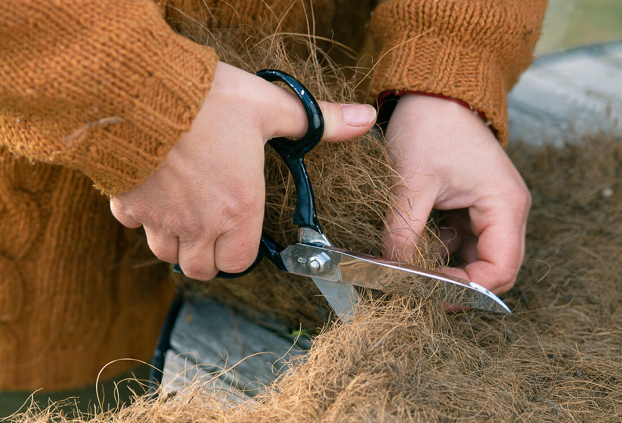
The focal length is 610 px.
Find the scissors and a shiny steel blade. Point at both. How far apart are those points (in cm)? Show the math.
Scissors: at (337, 260), depth ≈ 34.5 cm
Shiny steel blade: at (387, 275), depth ≈ 33.3 cm
Difference in the image plane ≈ 2.8 cm
Depth difference = 34.5 - 33.3 = 1.2 cm
Straight-line distance = √(difference in the image plane² + depth difference²) = √(2.8² + 1.2²) = 3.0 cm
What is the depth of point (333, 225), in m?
0.380
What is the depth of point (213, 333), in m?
0.487
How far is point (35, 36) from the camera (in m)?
0.273
